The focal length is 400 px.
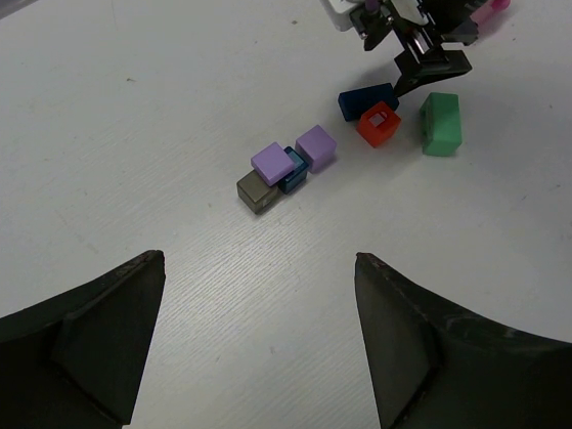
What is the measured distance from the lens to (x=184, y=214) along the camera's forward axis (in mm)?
397

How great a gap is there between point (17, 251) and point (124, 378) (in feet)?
1.116

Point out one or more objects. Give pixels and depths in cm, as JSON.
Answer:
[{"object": "grey block", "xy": [258, 190], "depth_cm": 37.9}, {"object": "green block", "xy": [441, 123], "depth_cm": 41.4}, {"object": "teal block", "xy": [295, 176], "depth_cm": 38.8}]

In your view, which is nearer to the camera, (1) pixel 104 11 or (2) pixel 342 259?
(2) pixel 342 259

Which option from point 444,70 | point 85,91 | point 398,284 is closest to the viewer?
point 398,284

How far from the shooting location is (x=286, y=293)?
37.7 cm

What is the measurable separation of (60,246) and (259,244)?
0.192 m

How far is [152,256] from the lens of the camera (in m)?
0.137

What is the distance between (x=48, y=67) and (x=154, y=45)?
12.2 centimetres

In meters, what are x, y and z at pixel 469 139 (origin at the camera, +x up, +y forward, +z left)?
(0.082, 0.445, -0.201)

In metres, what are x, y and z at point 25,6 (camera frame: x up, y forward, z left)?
(0.257, 0.481, 0.322)

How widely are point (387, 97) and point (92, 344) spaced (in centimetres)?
41.4

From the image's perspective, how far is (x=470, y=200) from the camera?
42.1cm

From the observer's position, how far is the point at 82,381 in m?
0.085

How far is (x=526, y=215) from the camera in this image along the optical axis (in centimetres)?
41.9

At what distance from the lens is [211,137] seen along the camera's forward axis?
42.7 centimetres

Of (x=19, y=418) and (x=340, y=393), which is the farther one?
(x=340, y=393)

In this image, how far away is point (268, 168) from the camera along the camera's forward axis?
1.218 ft
